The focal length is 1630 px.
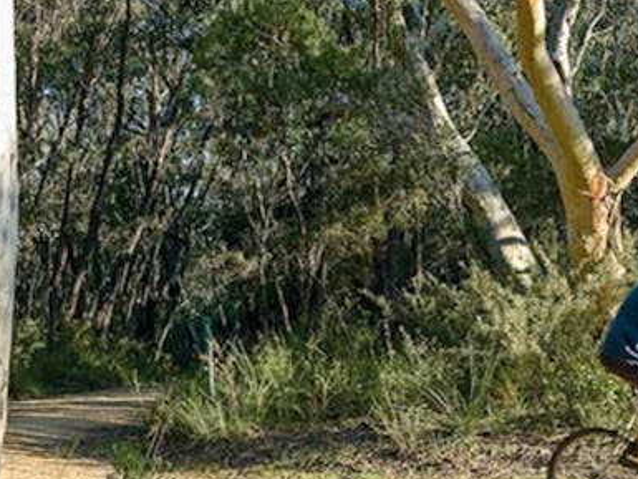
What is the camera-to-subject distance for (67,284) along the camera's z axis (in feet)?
130

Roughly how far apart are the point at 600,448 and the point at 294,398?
5758 millimetres

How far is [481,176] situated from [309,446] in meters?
5.56

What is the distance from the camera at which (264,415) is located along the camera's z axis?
15.5m

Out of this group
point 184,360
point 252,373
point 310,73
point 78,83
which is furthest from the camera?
point 78,83

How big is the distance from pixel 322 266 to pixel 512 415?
8929mm

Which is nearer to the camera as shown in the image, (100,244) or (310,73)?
(310,73)

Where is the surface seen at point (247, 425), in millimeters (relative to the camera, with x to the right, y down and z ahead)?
(-664, 1729, 15212)

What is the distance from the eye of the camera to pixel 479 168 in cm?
1913

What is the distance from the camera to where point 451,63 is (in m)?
24.4

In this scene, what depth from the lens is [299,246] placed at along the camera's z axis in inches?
884

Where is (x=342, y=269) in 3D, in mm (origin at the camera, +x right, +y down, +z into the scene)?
(344, 442, 24157)

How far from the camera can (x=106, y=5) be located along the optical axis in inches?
1369

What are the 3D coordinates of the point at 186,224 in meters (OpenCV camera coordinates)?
(-3.05, -0.34, 37.48)

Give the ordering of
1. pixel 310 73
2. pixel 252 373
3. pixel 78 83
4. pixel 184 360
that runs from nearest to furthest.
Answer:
pixel 252 373, pixel 310 73, pixel 184 360, pixel 78 83

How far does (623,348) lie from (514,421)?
4680 millimetres

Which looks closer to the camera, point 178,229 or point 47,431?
point 47,431

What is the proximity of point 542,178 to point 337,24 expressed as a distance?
4.18 meters

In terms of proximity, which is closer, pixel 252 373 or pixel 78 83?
pixel 252 373

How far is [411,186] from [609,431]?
32.6 ft

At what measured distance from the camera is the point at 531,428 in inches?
563

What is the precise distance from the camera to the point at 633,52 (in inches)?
1463

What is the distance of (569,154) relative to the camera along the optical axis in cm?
1671
